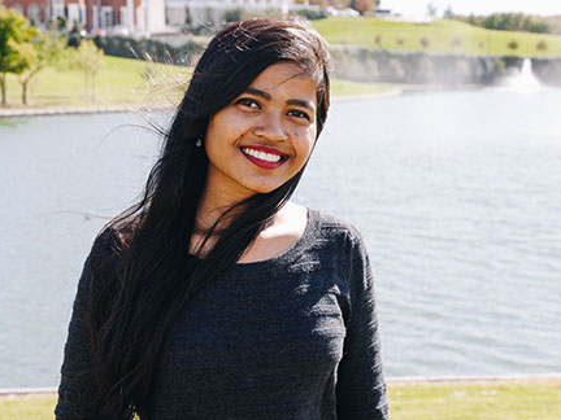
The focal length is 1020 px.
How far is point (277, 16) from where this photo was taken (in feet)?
7.83

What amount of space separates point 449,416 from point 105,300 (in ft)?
18.6

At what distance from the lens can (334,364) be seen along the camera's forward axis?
2.21m

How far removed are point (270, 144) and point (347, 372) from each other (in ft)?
1.81

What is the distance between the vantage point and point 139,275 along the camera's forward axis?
7.25 feet

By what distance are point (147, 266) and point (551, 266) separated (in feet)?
53.8

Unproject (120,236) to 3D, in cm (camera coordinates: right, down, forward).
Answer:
(-36, 6, 229)

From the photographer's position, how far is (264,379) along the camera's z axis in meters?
2.12

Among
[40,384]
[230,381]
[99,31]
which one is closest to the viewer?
[230,381]

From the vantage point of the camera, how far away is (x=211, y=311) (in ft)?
7.02

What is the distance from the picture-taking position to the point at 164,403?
217 cm

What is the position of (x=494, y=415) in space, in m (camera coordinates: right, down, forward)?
(1.55, 1.50, 7.59)

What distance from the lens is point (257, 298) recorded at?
7.04ft

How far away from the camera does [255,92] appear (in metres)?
2.25

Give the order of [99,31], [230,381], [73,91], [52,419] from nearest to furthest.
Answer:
[230,381] → [52,419] → [73,91] → [99,31]

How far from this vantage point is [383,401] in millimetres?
2405

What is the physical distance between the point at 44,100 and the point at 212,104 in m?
51.5

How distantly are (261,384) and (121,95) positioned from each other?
55.2m

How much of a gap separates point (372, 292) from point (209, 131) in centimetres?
52

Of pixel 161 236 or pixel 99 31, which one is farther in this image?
pixel 99 31

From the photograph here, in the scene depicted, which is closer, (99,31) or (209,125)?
(209,125)

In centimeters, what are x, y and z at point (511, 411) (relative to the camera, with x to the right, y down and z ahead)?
(173, 151, 783)

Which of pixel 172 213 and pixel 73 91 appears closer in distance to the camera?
pixel 172 213
